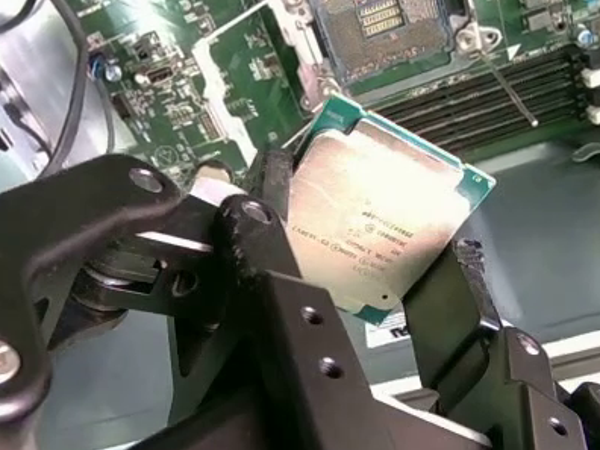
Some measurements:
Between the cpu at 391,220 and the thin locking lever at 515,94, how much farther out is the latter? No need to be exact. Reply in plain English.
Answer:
The front-to-back separation from the cpu at 391,220 back to the thin locking lever at 515,94 is 16 centimeters.
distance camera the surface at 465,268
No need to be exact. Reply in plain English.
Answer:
The surface at 465,268 lies at roughly 14 centimeters from the camera.
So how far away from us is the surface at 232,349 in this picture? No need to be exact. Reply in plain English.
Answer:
The surface at 232,349 has a depth from the camera of 9 centimeters.
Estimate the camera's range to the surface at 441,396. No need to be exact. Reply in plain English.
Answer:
From the look of it, the surface at 441,396 is 13 centimeters from the camera.
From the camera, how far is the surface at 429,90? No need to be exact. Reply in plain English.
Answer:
Along the camera's viewing axis, the surface at 429,90 is 30 centimeters out.
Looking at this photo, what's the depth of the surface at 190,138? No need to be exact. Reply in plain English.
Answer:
Seen from the camera, the surface at 190,138 lies at a depth of 33 centimeters.
